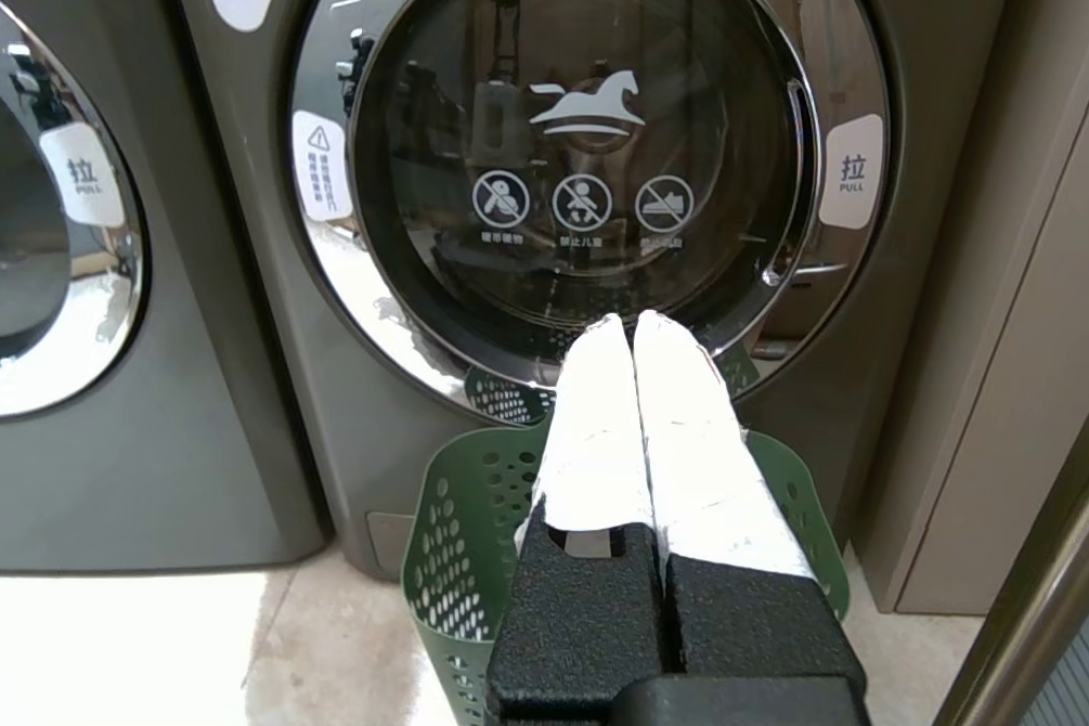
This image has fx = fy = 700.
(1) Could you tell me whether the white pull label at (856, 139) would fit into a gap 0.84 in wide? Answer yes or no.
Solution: No
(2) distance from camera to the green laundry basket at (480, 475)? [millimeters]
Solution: 763 mm
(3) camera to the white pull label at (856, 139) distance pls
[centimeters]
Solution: 58.2 cm
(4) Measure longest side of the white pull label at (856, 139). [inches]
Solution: 3.7 in
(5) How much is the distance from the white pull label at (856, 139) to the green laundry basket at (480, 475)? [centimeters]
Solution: 49.3 cm
